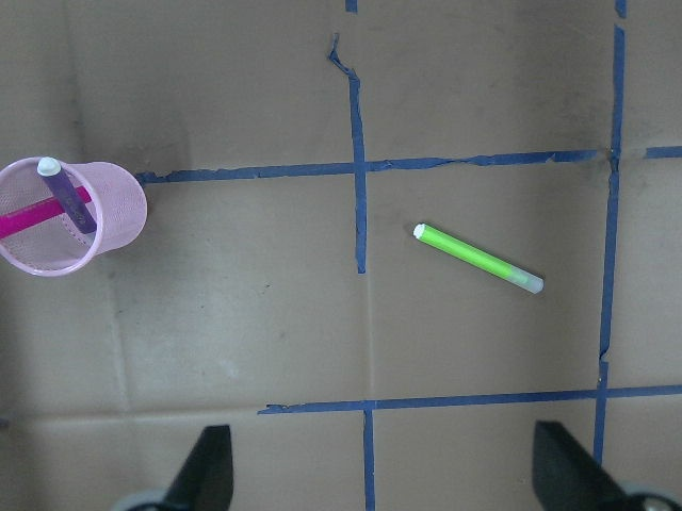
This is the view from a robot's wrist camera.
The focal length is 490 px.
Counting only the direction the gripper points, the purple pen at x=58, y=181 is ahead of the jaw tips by 7.9 inches.
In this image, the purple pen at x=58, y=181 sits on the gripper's left.
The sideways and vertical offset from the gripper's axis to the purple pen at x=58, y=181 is 8.5 inches left and 3.7 inches up.
